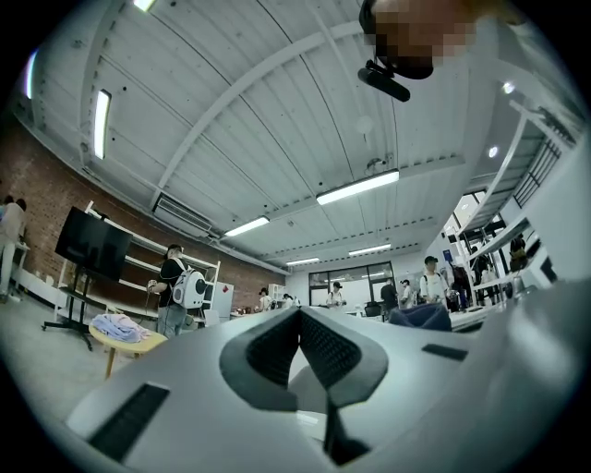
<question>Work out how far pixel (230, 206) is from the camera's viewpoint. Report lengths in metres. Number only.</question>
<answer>2.74</answer>
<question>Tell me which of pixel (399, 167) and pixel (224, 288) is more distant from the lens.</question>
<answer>pixel (224, 288)</answer>
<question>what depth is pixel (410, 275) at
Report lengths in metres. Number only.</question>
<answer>3.82</answer>
